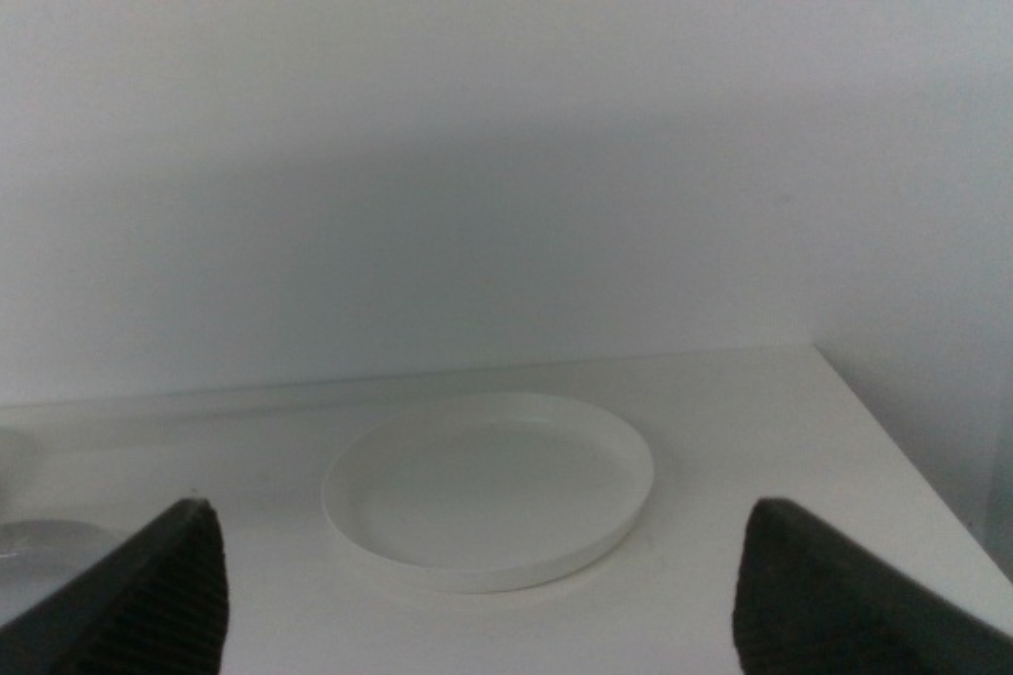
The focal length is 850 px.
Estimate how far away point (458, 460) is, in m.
0.520
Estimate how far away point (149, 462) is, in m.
0.572
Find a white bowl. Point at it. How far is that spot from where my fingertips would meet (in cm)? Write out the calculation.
Where the fingertips would meet: pixel (477, 570), depth ≈ 11.9 cm
White bowl: pixel (490, 490), depth ≈ 48.3 cm
Forward = object depth - fingertip depth = 48.3 - 11.9 = 36.4 cm
Right of the fingertips ≈ 3.0 cm
Down from the fingertips ≈ 5.3 cm
Total distance = sqrt(forward^2 + right^2 + down^2) = sqrt(36.4^2 + 3.0^2 + 5.3^2) = 36.9 cm
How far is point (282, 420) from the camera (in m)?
0.610
